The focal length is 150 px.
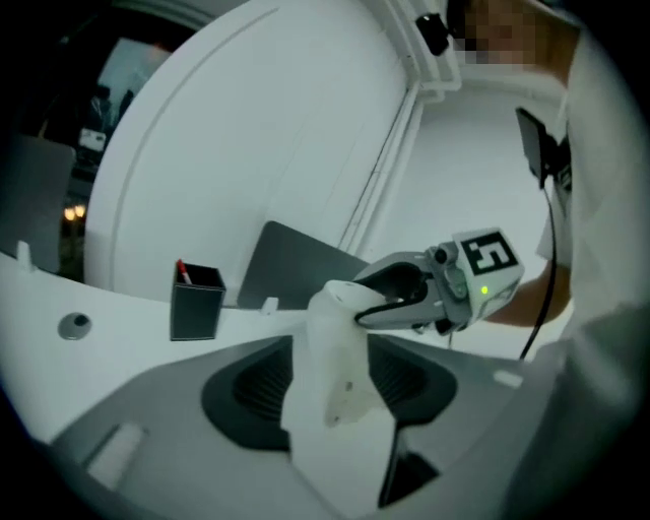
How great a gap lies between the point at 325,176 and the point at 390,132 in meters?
0.692

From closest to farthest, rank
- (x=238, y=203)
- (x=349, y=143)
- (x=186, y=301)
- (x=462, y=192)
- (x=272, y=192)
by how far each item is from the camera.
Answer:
(x=186, y=301) → (x=238, y=203) → (x=272, y=192) → (x=349, y=143) → (x=462, y=192)

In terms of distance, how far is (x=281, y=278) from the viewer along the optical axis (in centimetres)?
39.6

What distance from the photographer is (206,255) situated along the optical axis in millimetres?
424

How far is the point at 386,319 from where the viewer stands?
0.472ft

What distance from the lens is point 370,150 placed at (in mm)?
787

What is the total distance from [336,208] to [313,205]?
0.161 m

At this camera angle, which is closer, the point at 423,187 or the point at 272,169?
the point at 272,169

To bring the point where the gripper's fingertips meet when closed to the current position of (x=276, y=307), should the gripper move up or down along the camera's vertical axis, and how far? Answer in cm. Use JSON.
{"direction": "down", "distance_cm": 7.9}

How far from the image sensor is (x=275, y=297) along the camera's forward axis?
0.406 metres

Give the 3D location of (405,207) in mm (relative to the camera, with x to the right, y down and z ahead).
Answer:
(560, -372, 990)

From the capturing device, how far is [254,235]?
0.524m

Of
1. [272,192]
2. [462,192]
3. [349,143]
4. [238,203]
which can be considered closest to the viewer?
[238,203]

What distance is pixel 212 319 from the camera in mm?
221

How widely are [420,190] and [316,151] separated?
822 mm

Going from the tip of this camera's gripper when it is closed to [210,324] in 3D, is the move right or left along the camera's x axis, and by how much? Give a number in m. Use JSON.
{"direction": "left", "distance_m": 0.214}

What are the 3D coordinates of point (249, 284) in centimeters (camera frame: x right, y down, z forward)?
(-18.4, 6.0, 33.8)

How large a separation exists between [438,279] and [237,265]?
58.4 cm

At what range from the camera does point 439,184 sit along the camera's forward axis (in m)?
0.885

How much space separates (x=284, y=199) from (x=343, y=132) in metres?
0.454

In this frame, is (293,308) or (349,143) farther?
(349,143)

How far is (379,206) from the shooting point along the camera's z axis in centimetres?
98.9

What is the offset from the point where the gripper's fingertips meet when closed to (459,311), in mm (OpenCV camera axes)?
(126, -1, 12)

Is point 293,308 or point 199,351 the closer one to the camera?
point 199,351

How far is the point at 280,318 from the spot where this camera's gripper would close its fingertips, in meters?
0.359

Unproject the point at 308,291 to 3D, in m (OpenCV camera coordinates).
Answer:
(-0.061, 0.105, 0.488)

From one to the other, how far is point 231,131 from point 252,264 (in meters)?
0.407
